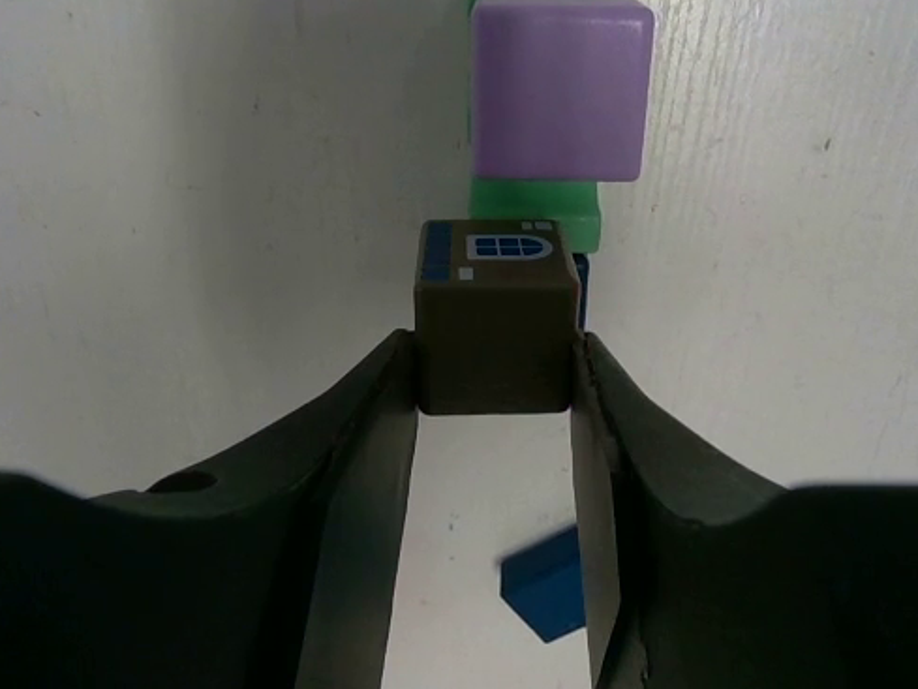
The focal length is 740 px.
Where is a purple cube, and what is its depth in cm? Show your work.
Location: (562, 57)
Opposite edges: (474, 84), (647, 88)
Span in the image = √((647 - 474)² + (88 - 84)²) = 173 px
Actual span ≈ 2.9 cm
Depth = focal length · actual span / span in the image = 740 · 2.9 / 173 = 12.4 cm
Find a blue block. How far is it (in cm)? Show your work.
Location: (541, 577)
Opposite edges: (532, 547), (572, 630)
Span in the image = √((572 - 532)² + (630 - 547)²) = 92 px
Actual span ≈ 3.1 cm
Depth = focal length · actual span / span in the image = 740 · 3.1 / 92 = 24.9 cm
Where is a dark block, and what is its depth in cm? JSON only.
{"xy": [496, 301], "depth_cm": 13.0}
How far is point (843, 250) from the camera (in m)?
0.20
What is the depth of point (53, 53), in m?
0.18
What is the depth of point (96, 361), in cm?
21.3
